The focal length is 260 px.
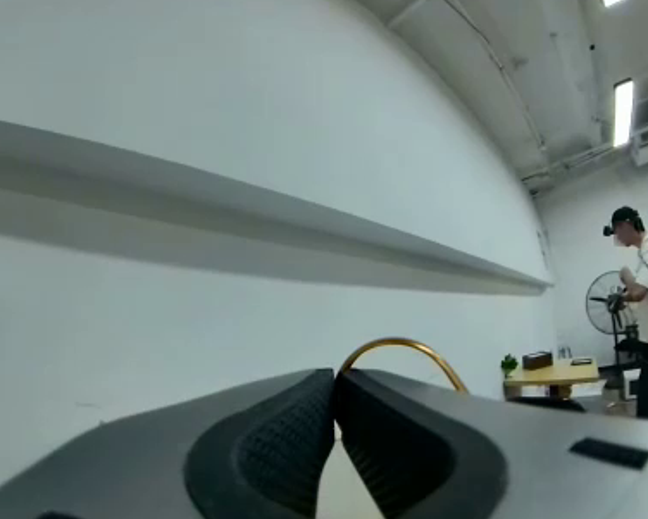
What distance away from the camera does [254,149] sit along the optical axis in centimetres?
51.7

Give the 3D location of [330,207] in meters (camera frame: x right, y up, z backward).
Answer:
(0.014, 0.125, -0.615)

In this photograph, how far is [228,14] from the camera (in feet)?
1.79

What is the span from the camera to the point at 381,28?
1.30 m

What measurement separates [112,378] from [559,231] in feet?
17.94

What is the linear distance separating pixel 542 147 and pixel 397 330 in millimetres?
3290

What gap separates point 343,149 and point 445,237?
56.8 cm

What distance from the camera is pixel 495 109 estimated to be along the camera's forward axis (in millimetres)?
2124

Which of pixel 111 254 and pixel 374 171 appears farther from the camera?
pixel 374 171

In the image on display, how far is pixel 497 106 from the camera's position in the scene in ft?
6.83

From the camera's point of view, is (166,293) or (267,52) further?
(267,52)

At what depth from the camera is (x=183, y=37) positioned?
0.45 meters

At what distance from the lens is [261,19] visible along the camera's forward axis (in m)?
0.62

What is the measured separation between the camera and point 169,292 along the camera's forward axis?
1.642ft

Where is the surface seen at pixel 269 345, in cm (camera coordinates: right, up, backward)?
(-13.1, -21.0, -61.4)

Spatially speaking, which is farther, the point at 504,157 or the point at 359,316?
the point at 504,157

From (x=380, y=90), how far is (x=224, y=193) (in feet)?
2.84

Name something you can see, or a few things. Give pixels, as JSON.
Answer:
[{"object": "gold hanger", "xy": [404, 347]}]
